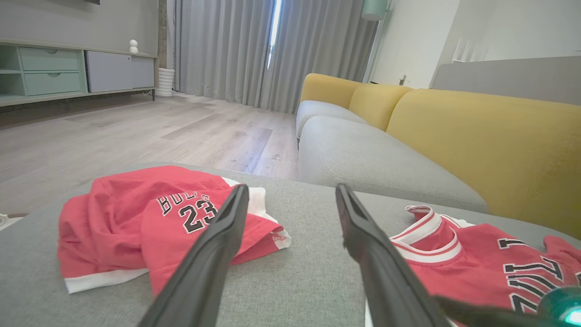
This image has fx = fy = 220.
Measured from the camera, point (361, 71) is 3.37 m away.
The distance from the camera to point (483, 52) is 1.53 m.
The distance from the camera to point (51, 41) comes out to 1.59 m.
